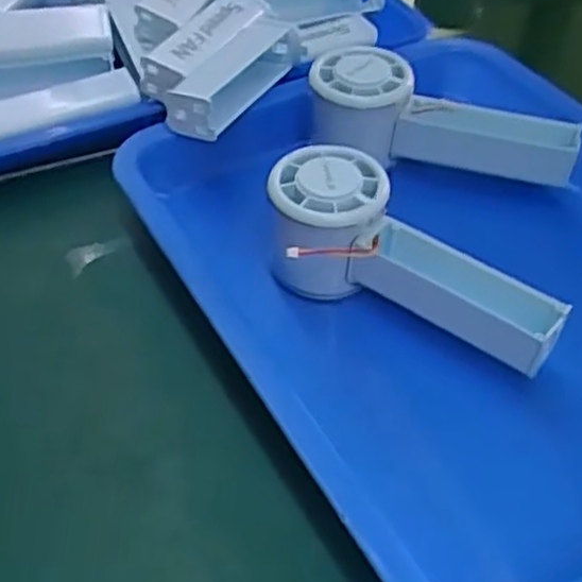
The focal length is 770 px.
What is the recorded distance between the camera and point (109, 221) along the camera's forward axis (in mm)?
435

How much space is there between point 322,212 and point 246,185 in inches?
4.31

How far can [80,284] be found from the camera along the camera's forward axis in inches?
15.92

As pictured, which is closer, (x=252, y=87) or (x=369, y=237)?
(x=369, y=237)

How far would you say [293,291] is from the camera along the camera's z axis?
0.394m

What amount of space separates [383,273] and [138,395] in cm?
12.8

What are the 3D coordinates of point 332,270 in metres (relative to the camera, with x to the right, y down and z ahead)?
(0.021, -0.010, 0.379)

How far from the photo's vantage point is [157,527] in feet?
1.029

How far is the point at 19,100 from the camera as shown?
1.533 feet

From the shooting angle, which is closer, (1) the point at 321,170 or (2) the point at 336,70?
(1) the point at 321,170

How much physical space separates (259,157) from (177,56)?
7.6 centimetres

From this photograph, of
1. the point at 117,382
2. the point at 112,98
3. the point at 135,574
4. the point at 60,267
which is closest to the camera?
the point at 135,574

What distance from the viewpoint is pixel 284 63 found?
1.579 ft

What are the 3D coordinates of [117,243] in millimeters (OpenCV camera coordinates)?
(-97, -26, 426)

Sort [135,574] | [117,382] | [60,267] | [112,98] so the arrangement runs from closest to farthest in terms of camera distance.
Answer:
[135,574]
[117,382]
[60,267]
[112,98]

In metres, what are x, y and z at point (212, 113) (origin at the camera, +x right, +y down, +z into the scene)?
(-0.042, -0.096, 0.416)

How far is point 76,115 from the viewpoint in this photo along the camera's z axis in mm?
463

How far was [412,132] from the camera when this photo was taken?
0.437 meters

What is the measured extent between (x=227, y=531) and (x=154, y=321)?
0.112m

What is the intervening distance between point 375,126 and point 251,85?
79mm

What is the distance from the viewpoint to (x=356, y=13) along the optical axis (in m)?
0.557

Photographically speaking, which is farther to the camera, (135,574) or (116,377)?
(116,377)

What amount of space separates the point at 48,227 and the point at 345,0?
0.270 m
